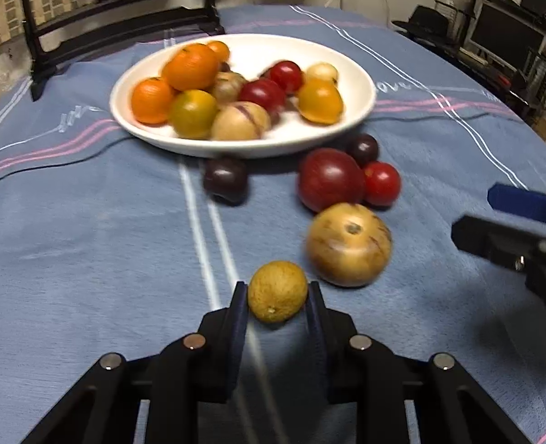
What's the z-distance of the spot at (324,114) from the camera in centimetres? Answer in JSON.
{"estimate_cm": 21.3}
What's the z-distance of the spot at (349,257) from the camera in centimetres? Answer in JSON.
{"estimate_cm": 12.9}
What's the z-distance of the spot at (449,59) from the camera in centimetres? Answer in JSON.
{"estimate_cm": 88.7}
